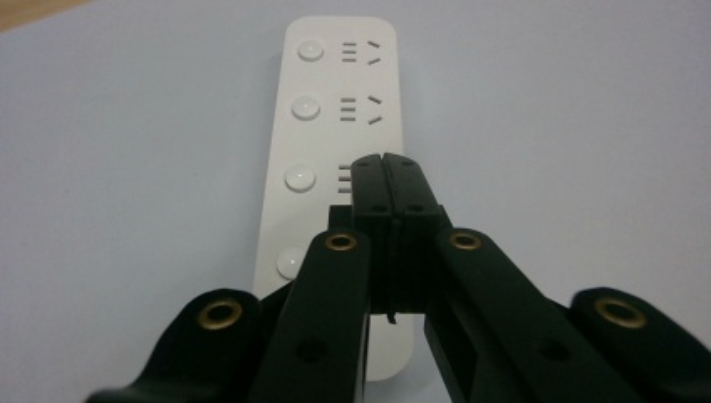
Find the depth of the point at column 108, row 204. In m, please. About 0.202 metres.
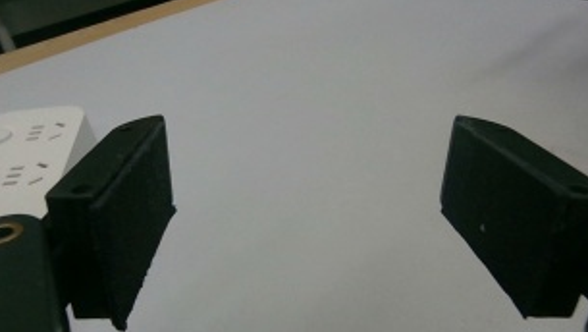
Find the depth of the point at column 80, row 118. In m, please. About 0.278 metres.
